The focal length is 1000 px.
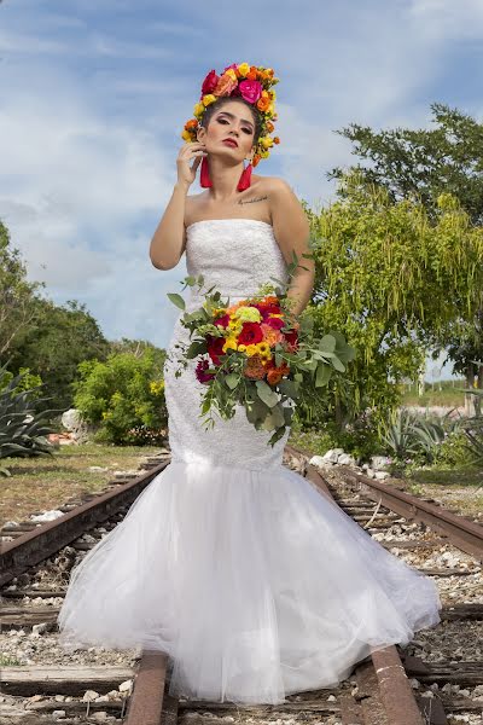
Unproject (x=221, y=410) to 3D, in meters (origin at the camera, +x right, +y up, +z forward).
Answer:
(-0.07, -0.18, 3.66)

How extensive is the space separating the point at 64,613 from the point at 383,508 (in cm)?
554

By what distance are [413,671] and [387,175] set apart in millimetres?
38698

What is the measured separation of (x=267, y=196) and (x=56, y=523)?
3.67 metres

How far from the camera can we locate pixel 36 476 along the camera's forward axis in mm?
12891

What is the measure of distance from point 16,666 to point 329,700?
120 cm

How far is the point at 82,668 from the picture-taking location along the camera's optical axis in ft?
12.2

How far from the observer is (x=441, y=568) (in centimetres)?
627

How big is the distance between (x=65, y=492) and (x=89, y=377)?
15.3 meters

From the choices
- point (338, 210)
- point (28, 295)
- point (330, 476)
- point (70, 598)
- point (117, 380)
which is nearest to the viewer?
point (70, 598)

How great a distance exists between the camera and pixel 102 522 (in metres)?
8.32

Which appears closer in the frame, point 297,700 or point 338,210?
point 297,700

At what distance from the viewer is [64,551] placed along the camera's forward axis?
6.77 m

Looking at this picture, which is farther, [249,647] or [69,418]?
[69,418]

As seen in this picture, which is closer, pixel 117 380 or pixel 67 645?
pixel 67 645

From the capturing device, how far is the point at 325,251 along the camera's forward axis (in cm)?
1533

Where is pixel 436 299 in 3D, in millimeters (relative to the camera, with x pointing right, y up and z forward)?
(3044, 990, 15586)

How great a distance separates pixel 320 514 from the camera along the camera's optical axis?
13.6 ft

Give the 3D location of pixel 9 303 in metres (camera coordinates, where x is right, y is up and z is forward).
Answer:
(-10.66, 2.69, 45.81)

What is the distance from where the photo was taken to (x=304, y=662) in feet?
12.3

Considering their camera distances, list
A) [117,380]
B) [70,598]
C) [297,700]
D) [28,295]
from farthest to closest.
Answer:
[28,295]
[117,380]
[70,598]
[297,700]

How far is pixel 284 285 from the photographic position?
387 cm

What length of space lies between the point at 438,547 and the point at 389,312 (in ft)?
27.0
